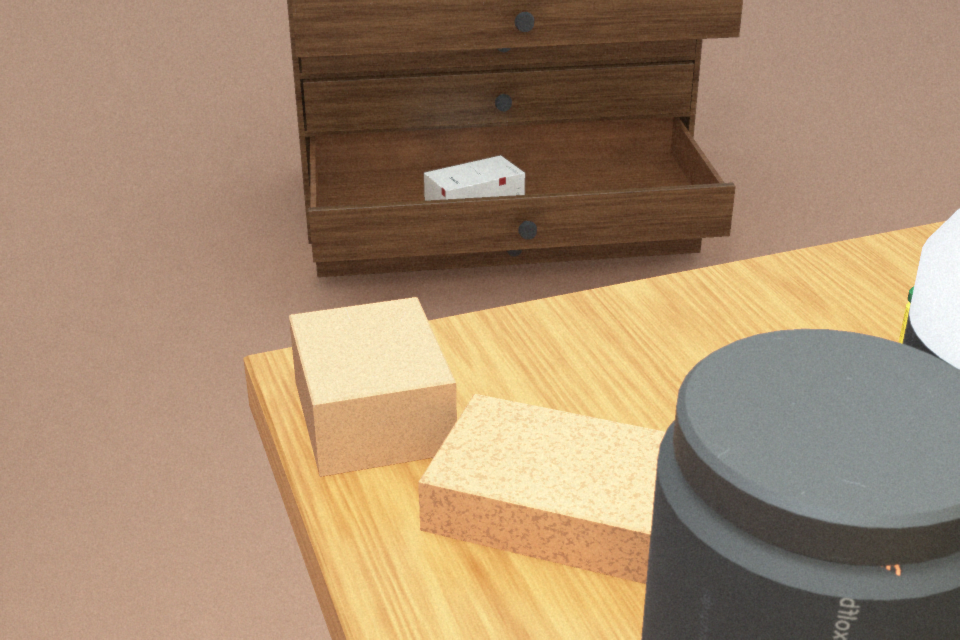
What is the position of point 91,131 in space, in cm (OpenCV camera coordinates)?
(-79.8, -38.7, 249.9)

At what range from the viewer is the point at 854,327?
0.552 m

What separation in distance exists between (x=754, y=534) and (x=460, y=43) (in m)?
1.487

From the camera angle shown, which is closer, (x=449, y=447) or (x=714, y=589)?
(x=714, y=589)

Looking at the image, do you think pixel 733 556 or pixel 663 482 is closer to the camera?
pixel 733 556

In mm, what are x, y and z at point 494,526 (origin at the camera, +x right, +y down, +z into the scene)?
(5, 72, 421)

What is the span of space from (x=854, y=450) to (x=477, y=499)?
0.530 ft

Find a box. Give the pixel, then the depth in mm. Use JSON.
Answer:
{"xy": [372, 385], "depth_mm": 453}

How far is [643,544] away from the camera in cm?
40.3

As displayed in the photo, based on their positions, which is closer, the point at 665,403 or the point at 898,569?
the point at 898,569

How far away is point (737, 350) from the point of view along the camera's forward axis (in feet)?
1.063

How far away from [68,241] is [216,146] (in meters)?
0.444

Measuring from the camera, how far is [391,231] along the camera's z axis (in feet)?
5.825

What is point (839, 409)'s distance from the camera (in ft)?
0.986

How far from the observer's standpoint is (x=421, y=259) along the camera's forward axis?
1.954 metres

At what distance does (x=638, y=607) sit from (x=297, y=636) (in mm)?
962

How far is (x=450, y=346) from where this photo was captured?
54.0 centimetres

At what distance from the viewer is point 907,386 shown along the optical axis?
1.014 feet
